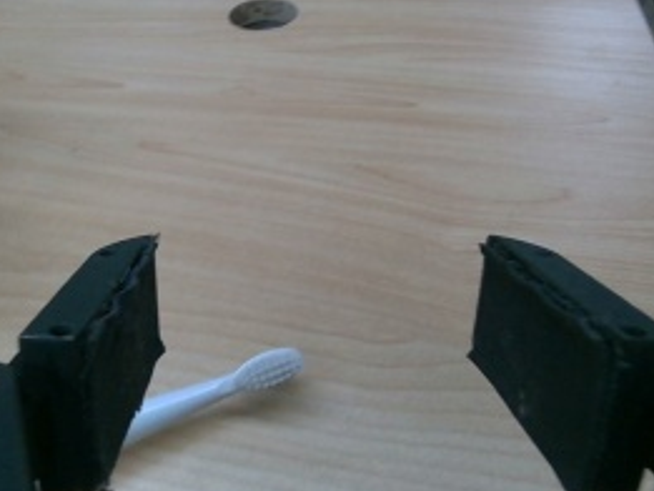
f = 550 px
Operator: Depth-wise, which is further back, the surface at <377, 264> or the surface at <477, 417>?
Robot: My answer is the surface at <377, 264>.
Operator: Range to the surface at <499, 229>? A rough figure will do.
Robot: About 242mm.
Operator: What's the z-distance of the surface at <339, 284> from the camera? A rough figure will do.
Robot: 221mm.
Operator: is the surface at <635, 301> behind the surface at <309, 176> depth-wise
Answer yes or no.
Robot: No.
Operator: Compute the depth of the surface at <284, 184> in camera coordinates. A rough figure will do.
Robot: The depth is 260mm.
Operator: Please compute the straight-line distance between the surface at <499, 229> and the surface at <477, 417>. A rough figure will do.
Robot: Just about 88mm.
